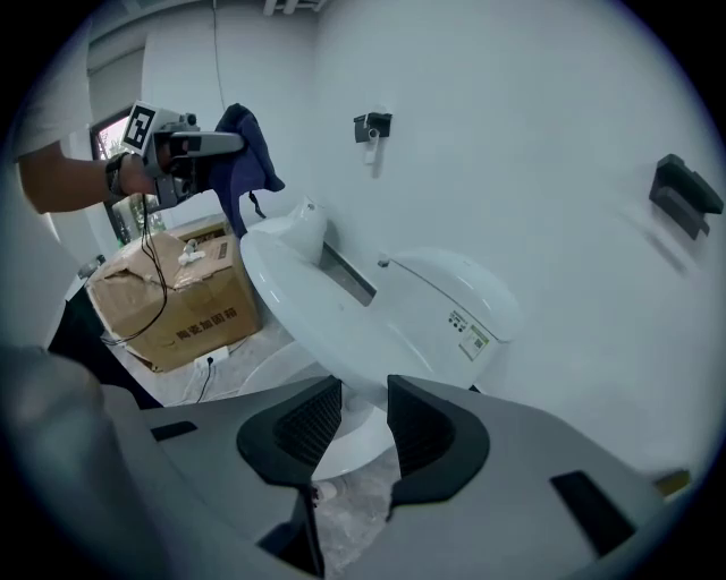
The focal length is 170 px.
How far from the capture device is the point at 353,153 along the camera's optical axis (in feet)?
2.874

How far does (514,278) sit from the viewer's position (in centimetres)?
44.6

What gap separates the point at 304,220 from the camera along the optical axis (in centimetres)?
109.2

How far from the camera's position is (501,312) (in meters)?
0.285

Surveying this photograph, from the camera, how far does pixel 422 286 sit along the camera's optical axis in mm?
422

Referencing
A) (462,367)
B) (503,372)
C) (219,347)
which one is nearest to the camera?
(462,367)

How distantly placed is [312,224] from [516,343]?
1.299m

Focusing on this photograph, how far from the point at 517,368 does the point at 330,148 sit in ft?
5.589

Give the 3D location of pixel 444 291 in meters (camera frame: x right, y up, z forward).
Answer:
(0.179, 0.004, 0.375)

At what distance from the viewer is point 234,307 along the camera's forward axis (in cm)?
74.1

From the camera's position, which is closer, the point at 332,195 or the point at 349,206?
the point at 349,206

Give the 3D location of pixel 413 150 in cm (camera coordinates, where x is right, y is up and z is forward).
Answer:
(19.3, 59.4, 57.4)

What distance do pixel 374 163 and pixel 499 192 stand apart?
2.116ft

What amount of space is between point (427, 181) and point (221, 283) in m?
0.993

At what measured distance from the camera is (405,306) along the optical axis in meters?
0.476

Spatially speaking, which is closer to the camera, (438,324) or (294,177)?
(438,324)

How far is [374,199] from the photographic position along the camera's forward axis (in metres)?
0.883

